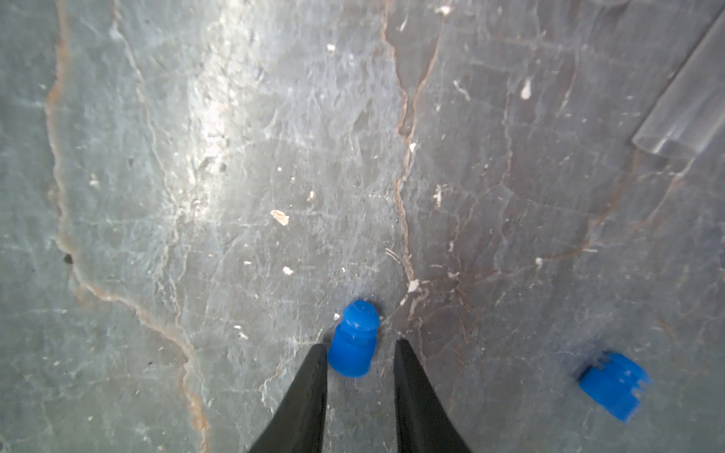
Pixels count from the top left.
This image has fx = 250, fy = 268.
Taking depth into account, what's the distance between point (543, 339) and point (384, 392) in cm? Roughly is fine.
7 cm
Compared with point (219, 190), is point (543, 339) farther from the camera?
yes
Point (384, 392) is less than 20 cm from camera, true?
yes
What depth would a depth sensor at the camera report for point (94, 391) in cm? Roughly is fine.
10 cm
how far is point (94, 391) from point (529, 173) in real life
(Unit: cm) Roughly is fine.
19 cm
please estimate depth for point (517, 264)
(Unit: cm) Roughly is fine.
10 cm
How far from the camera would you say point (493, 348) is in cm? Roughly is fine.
11 cm
